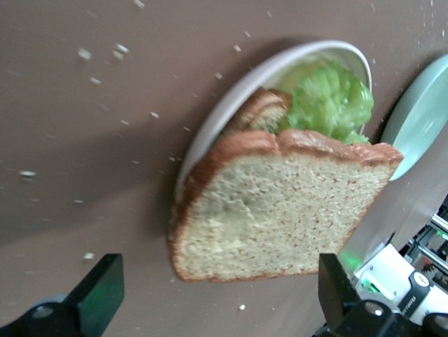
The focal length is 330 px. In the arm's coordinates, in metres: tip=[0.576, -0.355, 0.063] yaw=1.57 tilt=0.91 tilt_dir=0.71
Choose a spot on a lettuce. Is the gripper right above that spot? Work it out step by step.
Lettuce: pixel (329, 100)
Spot straight below the gripper: (188, 221)
Gap right in the image ≈ 0.118 m
Gap up in the image ≈ 0.022 m
Image right, in the arm's axes = (cos(yaw), sin(yaw)) = (cos(1.57), sin(1.57)) = (0.001, 1.000)
Image up, in the arm's axes = (-sin(yaw), cos(yaw)) = (-1.000, 0.001)
Move = gap right × image right + gap up × image up = 0.118 × (0.001, 1.000) + 0.022 × (-1.000, 0.001) = (-0.022, 0.118) m
Goal = tip + move = (0.576, -0.355) + (-0.022, 0.118) = (0.554, -0.237) m
Length of the move = √((-0.022)² + 0.118²) = 0.120 m
Lined up (within 0.02 m)? 0.120 ≥ 0.02, so no
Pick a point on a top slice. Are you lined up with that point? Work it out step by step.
Top slice: pixel (283, 212)
Spot straight below the gripper: (188, 221)
Gap right in the image ≈ 0.055 m
Gap up in the image ≈ -0.023 m, after correcting for the viewing angle (in raw pixels, the point is above the landing spot)
Image right, in the arm's axes = (cos(yaw), sin(yaw)) = (cos(1.57), sin(1.57)) = (0.001, 1.000)
Image up, in the arm's axes = (-sin(yaw), cos(yaw)) = (-1.000, 0.001)
Move = gap right × image right + gap up × image up = 0.055 × (0.001, 1.000) + (-0.023) × (-1.000, 0.001) = (0.023, 0.055) m
Goal = tip + move = (0.576, -0.355) + (0.023, 0.055) = (0.599, -0.300) m
Length of the move = √(0.023² + 0.055²) = 0.060 m
Lined up (within 0.02 m)? 0.060 ≥ 0.02, so no
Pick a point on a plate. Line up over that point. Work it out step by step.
Plate: pixel (223, 109)
Spot straight below the gripper: (188, 221)
Gap right in the image ≈ 0.047 m
Gap up in the image ≈ 0.037 m
Image right, in the arm's axes = (cos(yaw), sin(yaw)) = (cos(1.57), sin(1.57)) = (0.001, 1.000)
Image up, in the arm's axes = (-sin(yaw), cos(yaw)) = (-1.000, 0.001)
Move = gap right × image right + gap up × image up = 0.047 × (0.001, 1.000) + 0.037 × (-1.000, 0.001) = (-0.037, 0.047) m
Goal = tip + move = (0.576, -0.355) + (-0.037, 0.047) = (0.539, -0.308) m
Length of the move = √((-0.037)² + 0.047²) = 0.060 m
Already lined up (within 0.02 m)? 0.060 ≥ 0.02, so no
